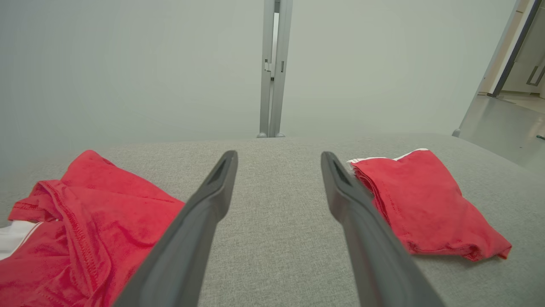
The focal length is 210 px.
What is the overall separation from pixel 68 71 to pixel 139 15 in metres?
0.27

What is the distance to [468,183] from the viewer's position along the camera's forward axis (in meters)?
0.36

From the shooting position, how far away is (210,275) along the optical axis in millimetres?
193

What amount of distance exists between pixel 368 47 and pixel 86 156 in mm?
824

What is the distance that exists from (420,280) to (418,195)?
24.9 cm

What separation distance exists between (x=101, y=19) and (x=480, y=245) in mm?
867

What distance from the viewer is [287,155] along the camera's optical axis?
39.6 cm

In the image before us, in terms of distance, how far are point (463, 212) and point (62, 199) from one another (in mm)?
433

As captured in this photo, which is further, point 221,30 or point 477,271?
point 221,30

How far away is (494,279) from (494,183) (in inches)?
9.84

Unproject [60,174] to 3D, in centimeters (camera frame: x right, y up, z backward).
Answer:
(-33.7, -4.6, -31.6)

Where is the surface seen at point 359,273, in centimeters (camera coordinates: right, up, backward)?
(2.7, -3.9, -6.3)

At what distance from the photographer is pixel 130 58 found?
59.1 cm

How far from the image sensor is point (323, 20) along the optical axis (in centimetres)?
65.0

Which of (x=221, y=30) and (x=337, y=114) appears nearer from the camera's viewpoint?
(x=221, y=30)

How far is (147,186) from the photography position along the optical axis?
258 millimetres

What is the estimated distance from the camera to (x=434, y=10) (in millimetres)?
712

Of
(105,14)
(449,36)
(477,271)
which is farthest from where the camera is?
(449,36)

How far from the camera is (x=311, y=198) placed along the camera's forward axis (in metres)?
0.29

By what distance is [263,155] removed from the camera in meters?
0.39

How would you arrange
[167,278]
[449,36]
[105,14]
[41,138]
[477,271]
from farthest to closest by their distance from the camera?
1. [449,36]
2. [41,138]
3. [105,14]
4. [477,271]
5. [167,278]

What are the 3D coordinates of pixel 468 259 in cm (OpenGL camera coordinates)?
(22.7, -13.2, -22.7)
